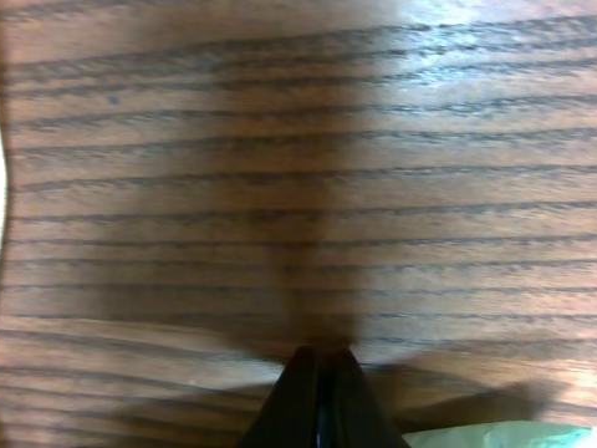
Taking depth into account, what's the distance between the surface at (516, 207) and the surface at (331, 299)? 4.5 cm
At what distance from the camera does the surface at (449, 113) appear? 7.8 cm
In terms of distance to the camera, which is greater: the surface at (21, 132) or the surface at (78, 412)? the surface at (78, 412)
